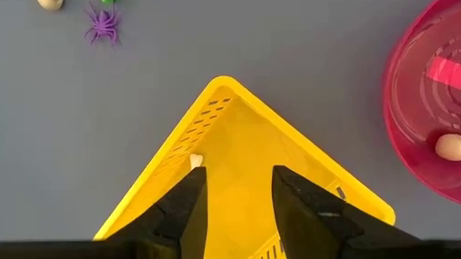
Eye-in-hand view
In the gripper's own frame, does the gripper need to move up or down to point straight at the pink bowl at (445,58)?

It's up.

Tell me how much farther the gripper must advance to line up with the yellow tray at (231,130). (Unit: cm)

Around 9.8cm to go.

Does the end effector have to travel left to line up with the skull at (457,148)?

no

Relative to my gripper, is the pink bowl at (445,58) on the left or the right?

Easy: right.

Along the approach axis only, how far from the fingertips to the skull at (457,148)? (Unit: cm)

Looks like 5.3cm.

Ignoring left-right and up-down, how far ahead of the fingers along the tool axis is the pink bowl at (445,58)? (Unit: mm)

The pink bowl at (445,58): 73mm.

